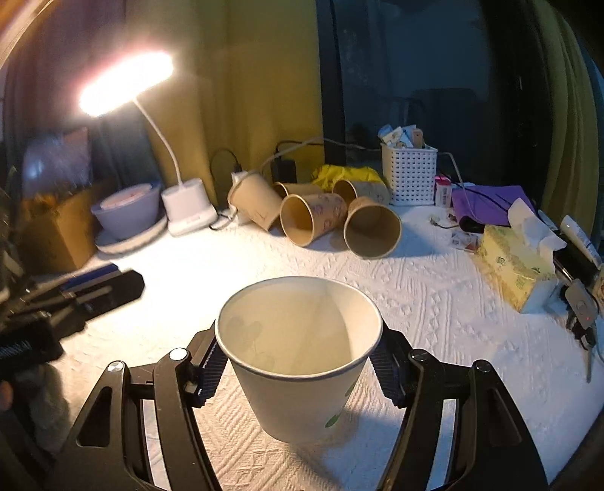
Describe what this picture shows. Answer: A black gripper holds a cup above a cloth-covered table, with a lit lamp, several brown cups lying on their sides, a basket and a tissue box further back.
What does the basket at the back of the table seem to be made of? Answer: White plastic
Tell me the distance from the viewpoint to the white paper cup at (302, 355). Report lengths in metres. Answer: Looks like 0.122 meters.
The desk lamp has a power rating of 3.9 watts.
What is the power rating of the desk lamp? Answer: 3.9 watts
How much distance separates the camera from the spot at (127, 212) (metres)? Answer: Depth: 0.332 meters.
please estimate depth for the white basket at (410, 179)
Report lengths in metres. Answer: 0.395 meters.
Find out if the white tablecloth at (434, 302) is farther than 0.1 meters from the camera
Write 1 for yes and 0 for no. Answer: 1
